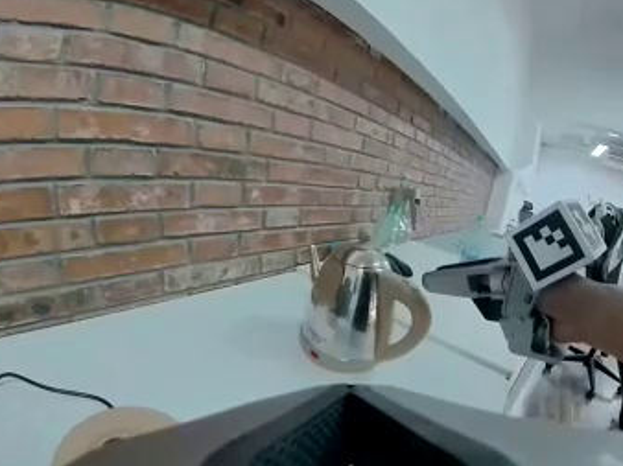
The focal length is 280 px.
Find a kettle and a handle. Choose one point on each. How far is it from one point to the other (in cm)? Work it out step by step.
Kettle: pixel (347, 328), depth ≈ 42.7 cm
Handle: pixel (391, 290), depth ≈ 41.5 cm
Offset across the image ≈ 9.2 cm
Depth offset = 42.7 − 41.5 = 1.2 cm
Total distance = √(offset across the image² + depth offset²) = √(9.2² + 1.2²) = 9.3 cm
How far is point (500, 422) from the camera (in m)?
0.068
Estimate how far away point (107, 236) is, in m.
0.400
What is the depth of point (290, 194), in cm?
71.5
